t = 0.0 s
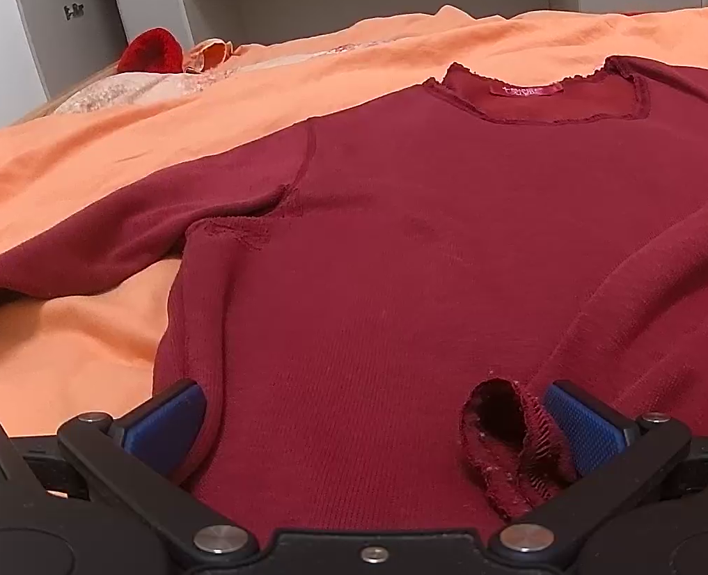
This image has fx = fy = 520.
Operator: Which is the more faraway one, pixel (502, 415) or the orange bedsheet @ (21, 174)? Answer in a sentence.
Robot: That would be the orange bedsheet @ (21, 174).
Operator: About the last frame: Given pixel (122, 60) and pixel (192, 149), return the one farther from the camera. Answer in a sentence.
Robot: Pixel (122, 60) is the more distant one.
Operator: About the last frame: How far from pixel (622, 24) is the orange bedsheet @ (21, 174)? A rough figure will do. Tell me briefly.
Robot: Just about 0.64 metres.
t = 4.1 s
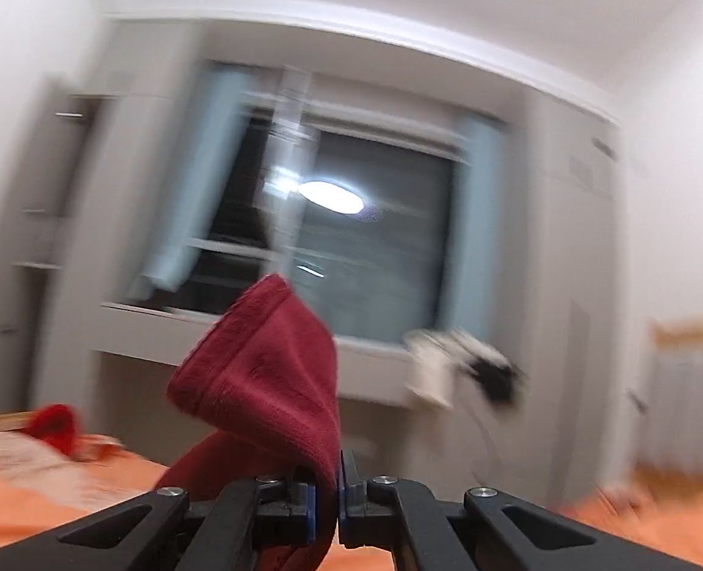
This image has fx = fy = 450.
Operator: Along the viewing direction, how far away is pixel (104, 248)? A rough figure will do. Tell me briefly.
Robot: Roughly 1.63 metres from the viewpoint.
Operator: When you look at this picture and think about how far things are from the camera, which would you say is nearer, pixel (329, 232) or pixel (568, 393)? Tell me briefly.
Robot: Looks like pixel (568, 393).
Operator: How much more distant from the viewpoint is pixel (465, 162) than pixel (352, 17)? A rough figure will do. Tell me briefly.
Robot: Close to 0.43 metres.
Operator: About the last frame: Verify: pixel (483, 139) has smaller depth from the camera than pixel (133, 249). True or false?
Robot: False.
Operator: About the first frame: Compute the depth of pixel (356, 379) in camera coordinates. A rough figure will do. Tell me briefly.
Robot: About 0.16 metres from the camera.
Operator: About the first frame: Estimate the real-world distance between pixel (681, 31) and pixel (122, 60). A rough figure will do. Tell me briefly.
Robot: Best guess: 1.08 metres.
